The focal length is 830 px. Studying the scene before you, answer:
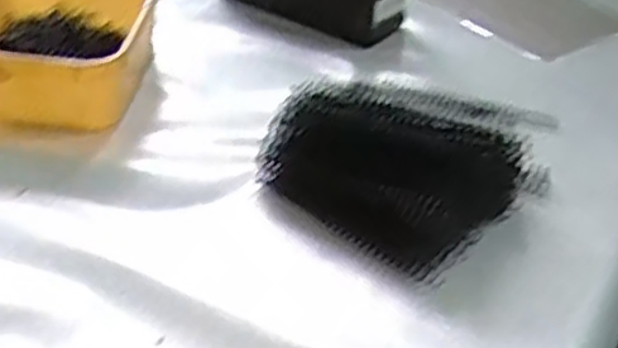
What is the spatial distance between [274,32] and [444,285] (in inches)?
15.55

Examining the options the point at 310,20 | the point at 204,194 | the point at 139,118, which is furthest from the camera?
the point at 310,20

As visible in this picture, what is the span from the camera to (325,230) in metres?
0.595

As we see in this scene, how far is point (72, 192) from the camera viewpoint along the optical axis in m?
0.621

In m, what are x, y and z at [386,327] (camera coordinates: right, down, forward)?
(0.048, 0.095, 0.519)

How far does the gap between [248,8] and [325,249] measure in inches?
16.05

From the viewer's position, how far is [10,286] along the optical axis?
52.6 centimetres

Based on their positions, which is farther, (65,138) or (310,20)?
(310,20)

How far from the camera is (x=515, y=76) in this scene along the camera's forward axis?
2.699 feet

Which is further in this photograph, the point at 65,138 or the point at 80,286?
the point at 65,138

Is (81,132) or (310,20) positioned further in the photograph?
(310,20)

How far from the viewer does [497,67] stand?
2.775 ft

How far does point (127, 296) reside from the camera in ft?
1.724

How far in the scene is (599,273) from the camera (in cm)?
61.2

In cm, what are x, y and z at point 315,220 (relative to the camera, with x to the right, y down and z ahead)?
(0.5, 3.4, 60.4)

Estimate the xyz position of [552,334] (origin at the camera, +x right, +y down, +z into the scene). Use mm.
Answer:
(156, 103, 538)

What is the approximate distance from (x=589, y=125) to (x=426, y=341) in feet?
1.008

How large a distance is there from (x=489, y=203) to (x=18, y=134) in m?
0.389

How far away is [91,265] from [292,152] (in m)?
0.165

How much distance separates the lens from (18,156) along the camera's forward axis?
26.01 inches

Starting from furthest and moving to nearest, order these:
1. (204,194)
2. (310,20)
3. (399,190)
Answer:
(310,20)
(204,194)
(399,190)

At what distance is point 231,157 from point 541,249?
0.245 metres

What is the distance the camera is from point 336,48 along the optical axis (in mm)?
846
